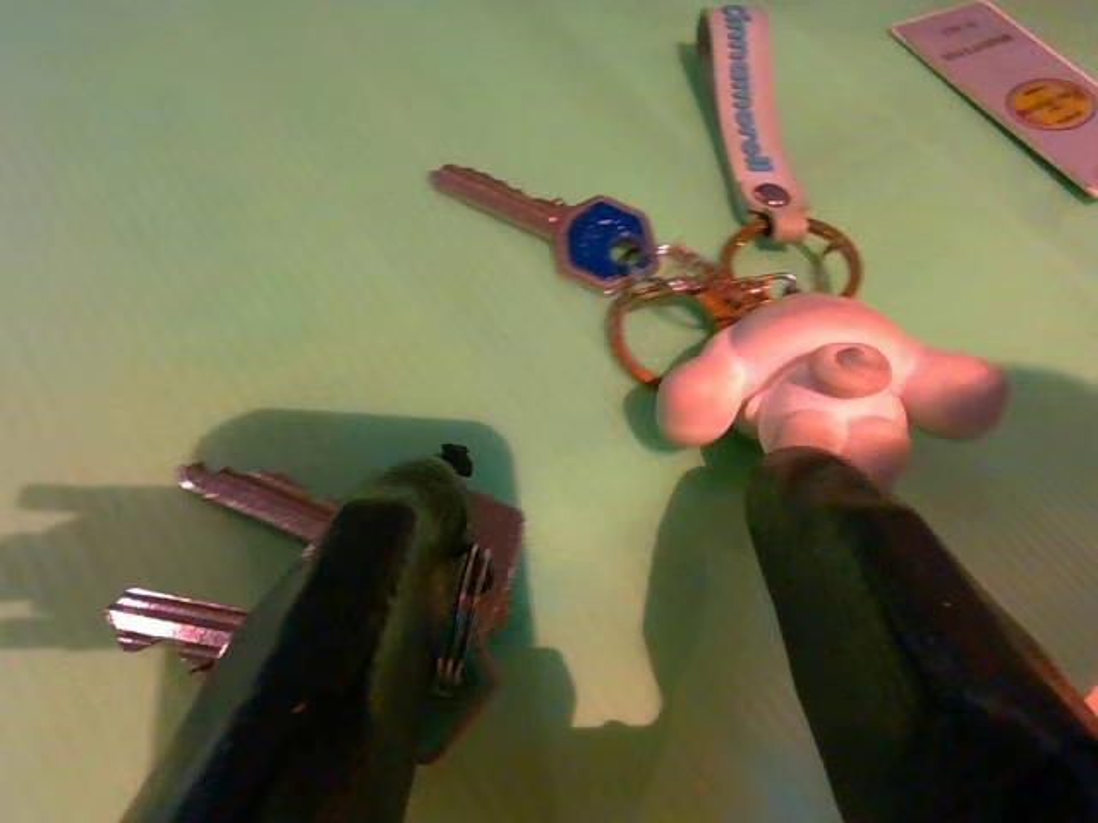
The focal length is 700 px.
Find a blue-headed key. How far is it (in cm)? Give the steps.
Pixel: (604, 247)
Edges: (436, 171), (655, 265)
Size in pixels = √((655 − 436)² + (265 − 171)²) = 238 px
Physical size ≈ 5.1 cm
Distance = focal length × physical size ÷ size in pixels = 700 × 5.1 ÷ 238 = 15.0 cm
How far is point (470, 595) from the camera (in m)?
0.105
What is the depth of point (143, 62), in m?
0.151
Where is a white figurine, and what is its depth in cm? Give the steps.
Pixel: (814, 369)
Edges: (697, 357), (998, 419)
Size in pixels = √((998 − 697)² + (419 − 357)²) = 307 px
Physical size ≈ 5.1 cm
Distance = focal length × physical size ÷ size in pixels = 700 × 5.1 ÷ 307 = 11.6 cm
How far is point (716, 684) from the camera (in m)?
0.111
